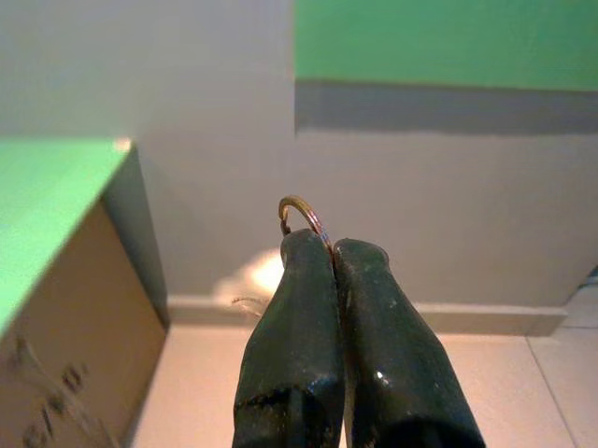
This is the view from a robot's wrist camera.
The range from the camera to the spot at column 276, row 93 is 54.1 cm.
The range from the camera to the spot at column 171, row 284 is 86.2 cm.
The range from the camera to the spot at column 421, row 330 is 6.3 cm.
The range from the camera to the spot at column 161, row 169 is 64.7 cm.
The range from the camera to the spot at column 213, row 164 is 63.6 cm.
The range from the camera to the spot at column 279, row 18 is 46.4 cm.
